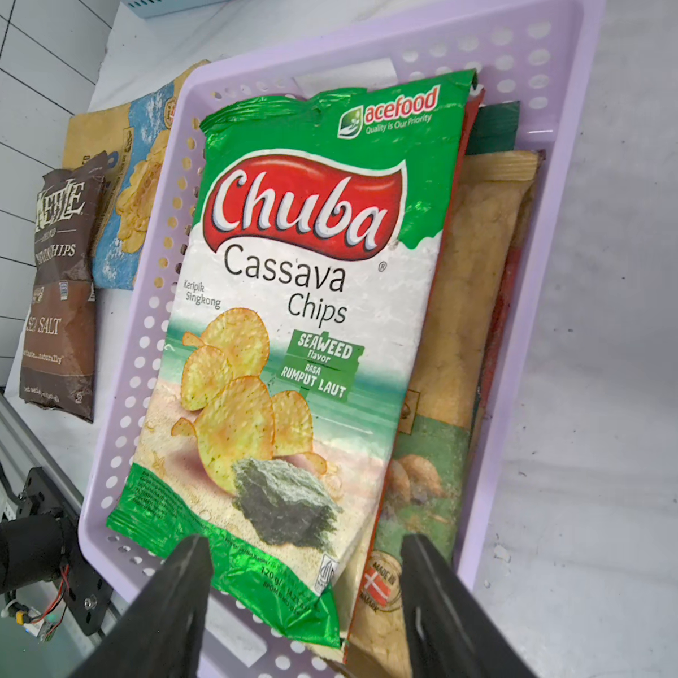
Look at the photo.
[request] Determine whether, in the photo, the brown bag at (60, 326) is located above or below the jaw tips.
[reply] above
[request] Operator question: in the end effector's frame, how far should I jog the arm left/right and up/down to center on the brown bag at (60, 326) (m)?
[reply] left: 0.279 and down: 0.092
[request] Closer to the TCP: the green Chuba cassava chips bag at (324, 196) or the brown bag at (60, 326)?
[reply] green Chuba cassava chips bag
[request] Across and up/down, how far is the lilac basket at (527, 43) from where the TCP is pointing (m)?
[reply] right: 0.105 and up: 0.125
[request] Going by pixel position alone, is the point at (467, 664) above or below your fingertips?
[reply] below
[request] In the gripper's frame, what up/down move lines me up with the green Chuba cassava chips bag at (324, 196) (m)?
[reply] up: 0.059
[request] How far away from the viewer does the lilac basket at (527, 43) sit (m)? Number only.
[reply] 0.180
